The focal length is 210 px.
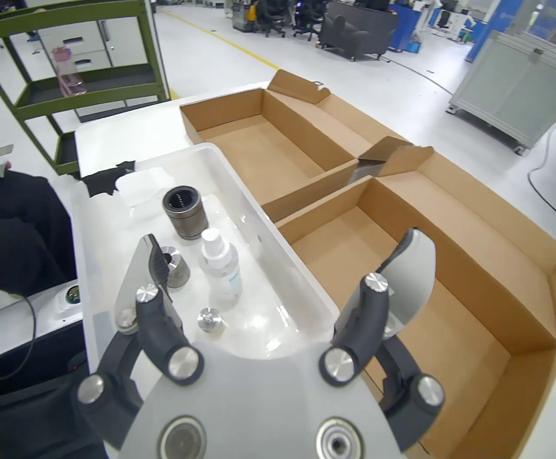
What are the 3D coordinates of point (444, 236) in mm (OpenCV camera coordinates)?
(241, 21, 276)

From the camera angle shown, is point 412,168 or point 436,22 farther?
point 436,22

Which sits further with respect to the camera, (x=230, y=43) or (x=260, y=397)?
(x=230, y=43)

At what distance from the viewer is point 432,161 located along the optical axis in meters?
0.43

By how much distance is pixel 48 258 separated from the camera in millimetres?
500

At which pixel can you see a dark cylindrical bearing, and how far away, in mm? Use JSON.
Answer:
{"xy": [184, 210], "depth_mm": 272}

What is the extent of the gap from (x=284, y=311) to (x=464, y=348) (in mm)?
244

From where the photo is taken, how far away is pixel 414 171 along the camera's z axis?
0.43 metres

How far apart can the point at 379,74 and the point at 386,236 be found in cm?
301.1

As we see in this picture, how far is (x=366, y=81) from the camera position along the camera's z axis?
2.26 metres

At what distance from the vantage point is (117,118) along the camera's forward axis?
0.51m

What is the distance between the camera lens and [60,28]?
3.564 feet

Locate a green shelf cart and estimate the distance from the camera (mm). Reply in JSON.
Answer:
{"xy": [87, 82], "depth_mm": 1038}

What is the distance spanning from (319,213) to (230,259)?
163 millimetres

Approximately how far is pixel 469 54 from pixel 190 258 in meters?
5.78

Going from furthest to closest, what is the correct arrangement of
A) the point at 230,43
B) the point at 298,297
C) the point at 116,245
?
1. the point at 230,43
2. the point at 116,245
3. the point at 298,297

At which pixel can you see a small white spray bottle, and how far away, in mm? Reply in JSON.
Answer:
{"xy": [221, 269], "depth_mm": 203}

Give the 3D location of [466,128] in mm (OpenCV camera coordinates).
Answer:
(1853, -879, 1813)

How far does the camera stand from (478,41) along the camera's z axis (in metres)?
3.17

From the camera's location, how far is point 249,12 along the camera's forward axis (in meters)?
3.04
